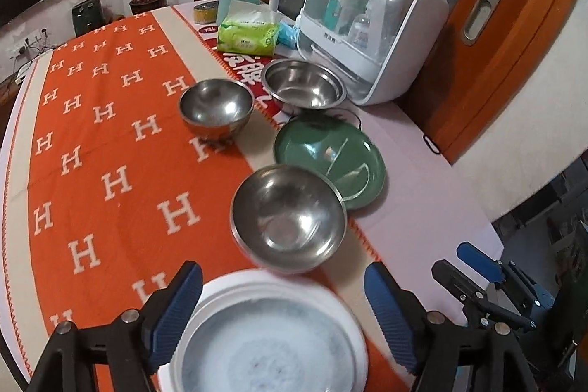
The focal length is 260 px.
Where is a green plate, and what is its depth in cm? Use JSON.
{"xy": [330, 163], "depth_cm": 37.7}
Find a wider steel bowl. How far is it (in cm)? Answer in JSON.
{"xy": [305, 84], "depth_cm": 44.8}
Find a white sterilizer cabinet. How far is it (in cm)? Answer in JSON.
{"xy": [369, 27], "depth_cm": 34.0}
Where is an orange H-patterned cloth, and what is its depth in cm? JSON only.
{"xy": [109, 150], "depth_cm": 33.1}
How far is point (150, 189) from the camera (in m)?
0.313
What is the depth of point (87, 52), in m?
0.459
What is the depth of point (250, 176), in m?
0.273
